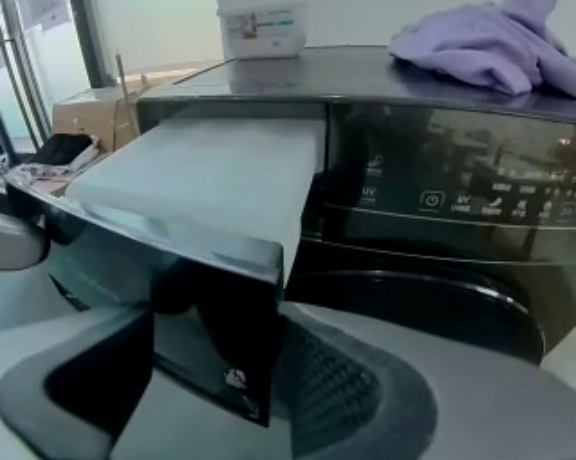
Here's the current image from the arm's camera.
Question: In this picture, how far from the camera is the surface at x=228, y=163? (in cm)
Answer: Depth: 15 cm.

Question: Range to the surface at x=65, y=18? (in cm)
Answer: About 95 cm.

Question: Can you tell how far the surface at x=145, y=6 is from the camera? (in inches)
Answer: 37 in, roughly.

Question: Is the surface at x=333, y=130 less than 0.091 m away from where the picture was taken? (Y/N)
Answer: N

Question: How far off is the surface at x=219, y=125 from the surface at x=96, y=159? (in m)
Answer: It's about 1.01 m.

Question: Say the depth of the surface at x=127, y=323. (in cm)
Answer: It's about 7 cm away.

